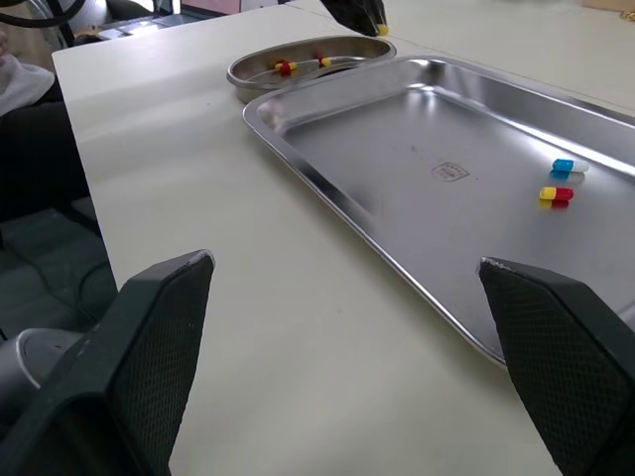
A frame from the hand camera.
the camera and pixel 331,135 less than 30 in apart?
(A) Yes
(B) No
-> A
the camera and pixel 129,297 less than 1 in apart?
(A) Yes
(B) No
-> B
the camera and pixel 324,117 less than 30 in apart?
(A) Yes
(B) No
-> A
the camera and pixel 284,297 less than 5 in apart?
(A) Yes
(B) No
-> B
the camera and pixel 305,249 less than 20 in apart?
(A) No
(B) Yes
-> B
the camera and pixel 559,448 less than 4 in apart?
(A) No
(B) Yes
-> B
